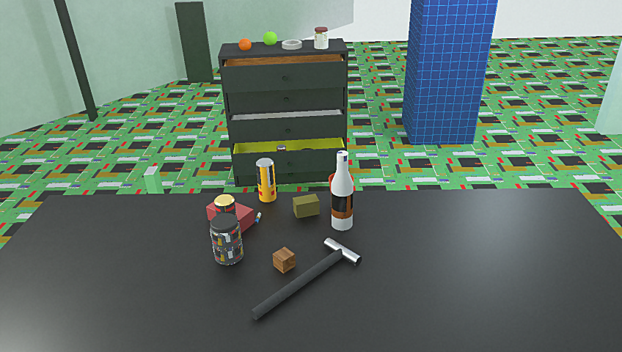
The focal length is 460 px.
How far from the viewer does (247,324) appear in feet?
3.359

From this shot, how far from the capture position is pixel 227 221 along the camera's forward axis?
115.1 cm

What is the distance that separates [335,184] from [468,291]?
0.421 meters

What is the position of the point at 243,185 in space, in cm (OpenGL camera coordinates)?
(-40.6, -5.5, -279.4)

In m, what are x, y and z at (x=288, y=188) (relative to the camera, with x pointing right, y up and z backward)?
(-0.134, -0.073, -2.772)

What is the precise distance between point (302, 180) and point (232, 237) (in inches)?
65.19

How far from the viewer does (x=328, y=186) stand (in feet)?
9.102

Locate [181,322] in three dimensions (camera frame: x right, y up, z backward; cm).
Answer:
(-29.0, -32.8, -103.4)

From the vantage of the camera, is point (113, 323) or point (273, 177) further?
point (273, 177)

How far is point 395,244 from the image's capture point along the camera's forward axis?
1.243 metres

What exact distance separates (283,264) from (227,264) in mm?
152

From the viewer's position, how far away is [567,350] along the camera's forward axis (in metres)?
0.943

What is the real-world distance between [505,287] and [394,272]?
262 mm

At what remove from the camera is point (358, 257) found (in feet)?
3.814

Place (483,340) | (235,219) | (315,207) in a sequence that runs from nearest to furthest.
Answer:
(483,340) < (235,219) < (315,207)

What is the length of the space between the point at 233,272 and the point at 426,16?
2.170 m

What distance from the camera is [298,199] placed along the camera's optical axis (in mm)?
1355

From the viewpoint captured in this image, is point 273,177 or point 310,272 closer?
point 310,272

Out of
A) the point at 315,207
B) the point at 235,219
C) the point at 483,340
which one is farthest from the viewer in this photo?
the point at 315,207

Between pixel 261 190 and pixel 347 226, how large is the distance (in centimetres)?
29.2

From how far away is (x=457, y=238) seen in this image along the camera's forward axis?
1257 mm

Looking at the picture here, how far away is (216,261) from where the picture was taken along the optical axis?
1.195 metres

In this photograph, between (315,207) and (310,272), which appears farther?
(315,207)
